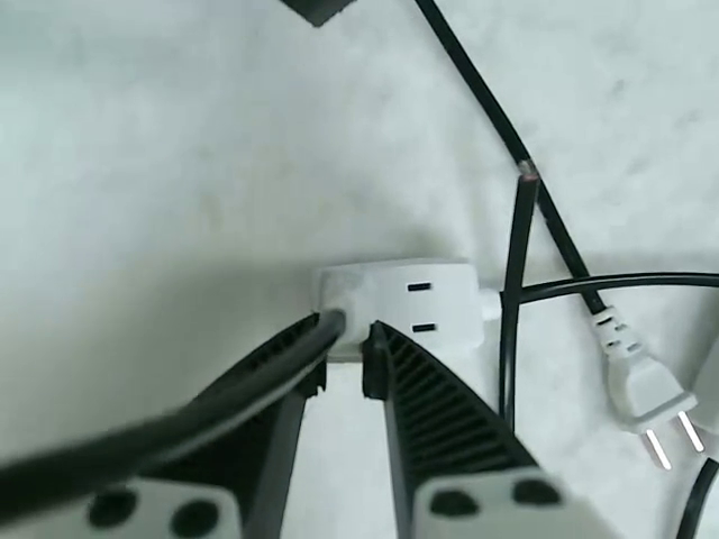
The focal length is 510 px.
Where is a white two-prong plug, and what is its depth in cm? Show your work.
Location: (647, 395)
Opposite edges: (617, 412), (665, 367)
Span in the image = √((665 - 617)² + (412 - 367)²) = 66 px
True span ≈ 2.2 cm
Distance = focal length · true span / span in the image = 510 · 2.2 / 66 = 17.0 cm
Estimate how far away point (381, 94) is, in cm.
17.3
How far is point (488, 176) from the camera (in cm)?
17.7
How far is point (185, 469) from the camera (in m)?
0.08
